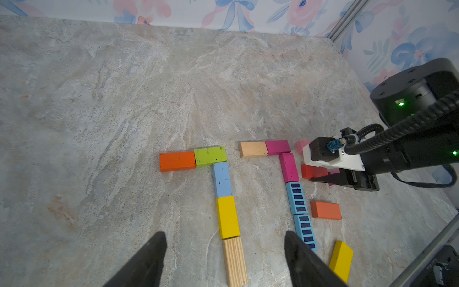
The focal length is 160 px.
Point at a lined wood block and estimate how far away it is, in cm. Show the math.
Pixel: (235, 260)
Endpoints: (225, 264), (244, 260)
Size in pixels = √((244 − 225)² + (264 − 260)²) = 19 px
True size ≈ 3.1 cm
Depth = focal length × true size / size in pixels = 160 × 3.1 / 19 = 26.1 cm
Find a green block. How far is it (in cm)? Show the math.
Pixel: (209, 156)
Endpoints: (195, 158), (225, 154)
Size in pixels = √((225 − 195)² + (158 − 154)²) = 30 px
True size ≈ 5.9 cm
Depth = focal length × true size / size in pixels = 160 × 5.9 / 30 = 31.5 cm
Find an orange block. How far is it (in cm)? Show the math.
Pixel: (174, 162)
Endpoints: (159, 162), (195, 160)
Size in pixels = √((195 − 159)² + (162 − 160)²) = 36 px
True size ≈ 6.1 cm
Depth = focal length × true size / size in pixels = 160 × 6.1 / 36 = 27.1 cm
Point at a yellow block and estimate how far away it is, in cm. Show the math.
Pixel: (343, 253)
Endpoints: (331, 259), (351, 263)
Size in pixels = √((351 − 331)² + (263 − 259)²) = 20 px
True size ≈ 3.7 cm
Depth = focal length × true size / size in pixels = 160 × 3.7 / 20 = 29.6 cm
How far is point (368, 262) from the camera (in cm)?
32.4
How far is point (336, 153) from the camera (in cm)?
24.9
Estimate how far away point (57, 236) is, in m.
0.218
